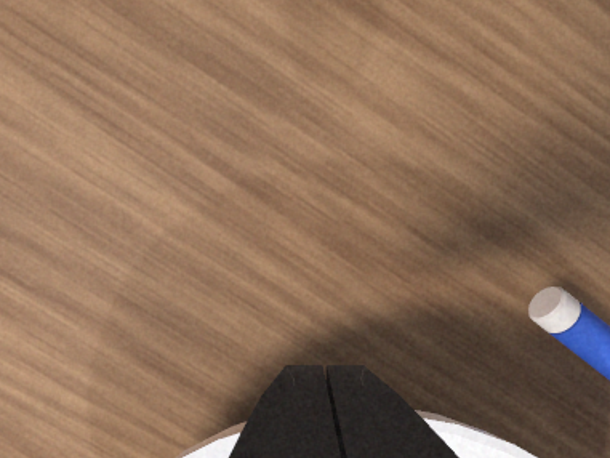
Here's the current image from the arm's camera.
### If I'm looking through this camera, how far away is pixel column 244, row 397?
18.5cm

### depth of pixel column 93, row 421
18.4cm

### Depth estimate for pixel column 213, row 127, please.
16.5cm

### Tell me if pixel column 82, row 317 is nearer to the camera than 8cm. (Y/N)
N

